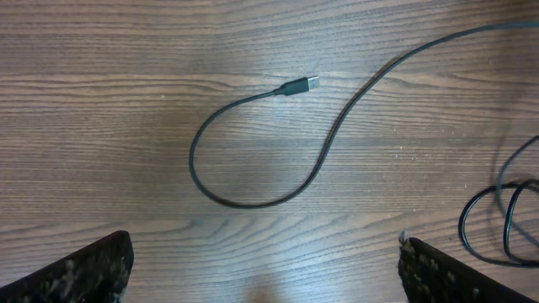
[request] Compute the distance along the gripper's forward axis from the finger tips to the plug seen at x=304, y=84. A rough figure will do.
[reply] around 22 centimetres
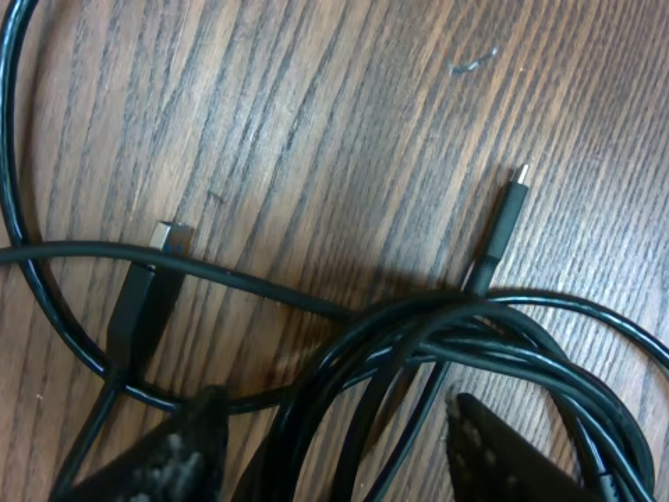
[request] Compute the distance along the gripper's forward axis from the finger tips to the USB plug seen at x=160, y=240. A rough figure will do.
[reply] around 5 centimetres
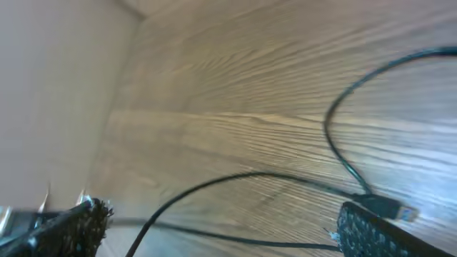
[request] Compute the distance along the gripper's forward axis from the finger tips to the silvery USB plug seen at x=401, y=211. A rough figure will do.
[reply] around 9 centimetres
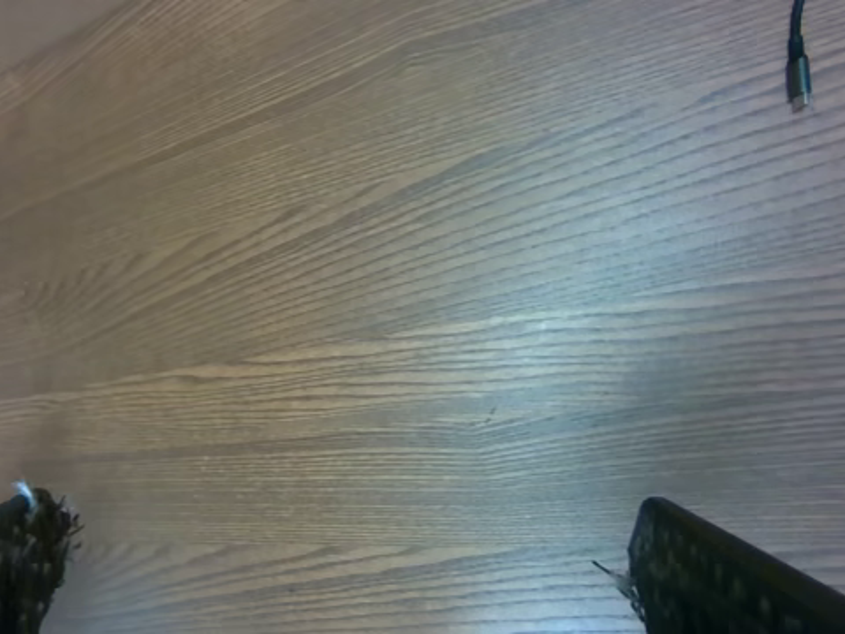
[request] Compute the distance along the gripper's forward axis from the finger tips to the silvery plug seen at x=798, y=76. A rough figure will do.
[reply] around 29 centimetres
